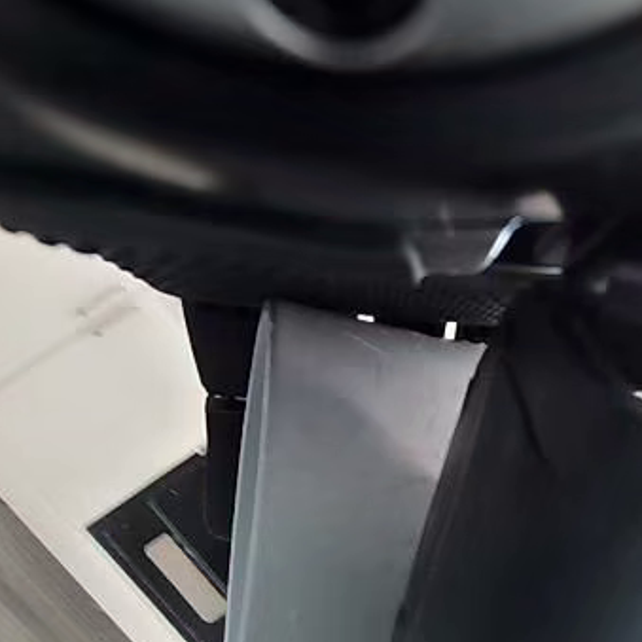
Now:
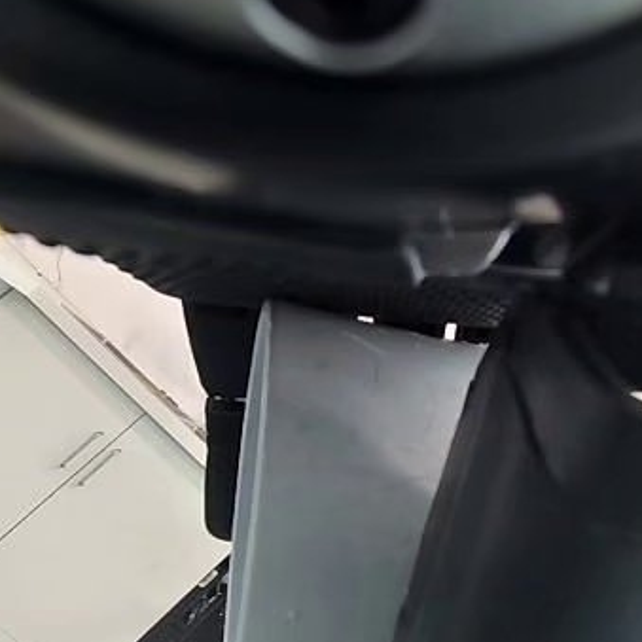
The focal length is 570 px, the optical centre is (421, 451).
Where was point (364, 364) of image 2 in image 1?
moved
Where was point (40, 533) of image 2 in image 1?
[56, 377]
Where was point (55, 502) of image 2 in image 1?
[73, 351]
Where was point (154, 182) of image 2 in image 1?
on the gripper
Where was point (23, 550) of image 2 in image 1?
[39, 390]
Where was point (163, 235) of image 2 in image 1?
on the gripper
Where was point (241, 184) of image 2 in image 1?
on the gripper
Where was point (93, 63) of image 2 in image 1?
on the gripper
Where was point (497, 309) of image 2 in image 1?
on the gripper
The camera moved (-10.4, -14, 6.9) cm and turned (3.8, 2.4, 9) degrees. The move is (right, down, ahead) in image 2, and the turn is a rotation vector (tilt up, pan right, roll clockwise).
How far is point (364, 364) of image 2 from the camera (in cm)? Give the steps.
In image 1: it moved, so can't triangulate
Depth ≈ 9.3 cm
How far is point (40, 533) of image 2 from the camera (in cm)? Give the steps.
In image 1: (56, 377)
Lens distortion: small
With the camera's turn undone = (56, 377) rotated by (-3.8, -2.4, -9) degrees = (18, 475)
Parallax in y = 475 − 533 = -58 px
Pixels from centre = 475 − 451 = 24 px
Depth = (focal length × move down − pixels from centre × move ahead) / parallax = (570 × (-14) − 24 × 6.9) / (-58) = (-7980 − 165.6) / (-58) = -8145.6 / (-58) = 140.4 cm
